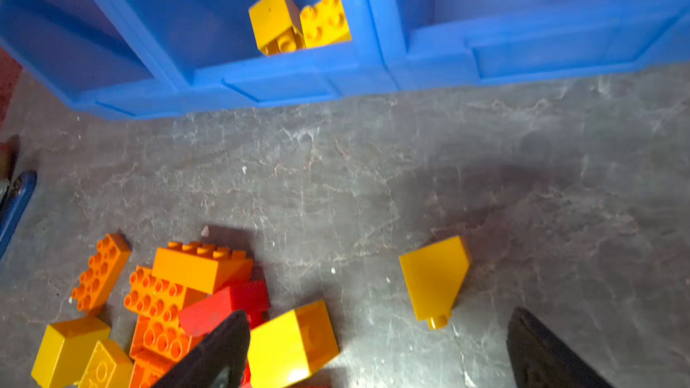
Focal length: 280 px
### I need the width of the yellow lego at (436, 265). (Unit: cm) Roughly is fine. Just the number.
3

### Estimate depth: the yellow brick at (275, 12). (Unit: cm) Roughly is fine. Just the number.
21

